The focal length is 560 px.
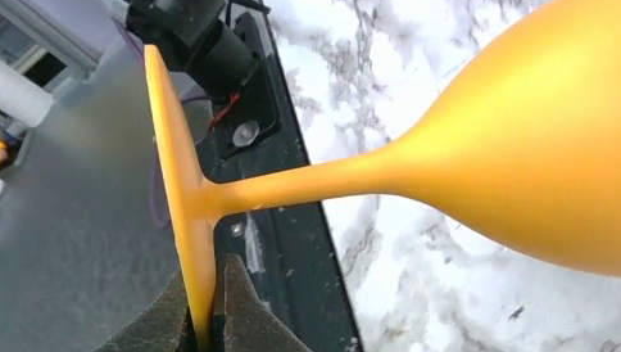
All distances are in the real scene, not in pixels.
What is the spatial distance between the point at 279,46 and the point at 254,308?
51.2 cm

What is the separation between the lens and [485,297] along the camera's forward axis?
339 millimetres

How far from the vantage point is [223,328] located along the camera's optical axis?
0.091 metres

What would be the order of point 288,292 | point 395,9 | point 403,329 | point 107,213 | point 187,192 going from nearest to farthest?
point 187,192, point 403,329, point 288,292, point 395,9, point 107,213

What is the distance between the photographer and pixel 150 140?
24.81 inches

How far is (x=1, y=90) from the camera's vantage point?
2.611 feet

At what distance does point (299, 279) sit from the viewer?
418 mm

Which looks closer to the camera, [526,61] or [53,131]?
[526,61]

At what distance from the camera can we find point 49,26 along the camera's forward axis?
0.769 m

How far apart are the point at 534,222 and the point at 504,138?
0.066 feet

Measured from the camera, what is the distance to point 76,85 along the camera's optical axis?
83.8 cm

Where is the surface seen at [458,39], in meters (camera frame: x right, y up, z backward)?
(0.113, 0.106, -0.454)

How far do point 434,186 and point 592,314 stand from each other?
0.219 metres

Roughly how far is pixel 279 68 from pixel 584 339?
0.371 m

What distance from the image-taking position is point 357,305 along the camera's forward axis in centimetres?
38.0

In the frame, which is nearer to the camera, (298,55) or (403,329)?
(403,329)

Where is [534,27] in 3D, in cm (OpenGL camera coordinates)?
(5.0, 3.4, -13.5)

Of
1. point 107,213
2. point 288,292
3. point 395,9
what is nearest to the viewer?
point 288,292

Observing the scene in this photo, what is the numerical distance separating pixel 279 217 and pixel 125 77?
41.0 centimetres

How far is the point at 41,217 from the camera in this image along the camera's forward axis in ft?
2.264

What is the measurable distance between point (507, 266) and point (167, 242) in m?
0.308

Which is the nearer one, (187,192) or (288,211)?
(187,192)

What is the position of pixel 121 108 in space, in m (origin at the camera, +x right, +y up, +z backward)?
(-0.250, 0.089, -0.712)
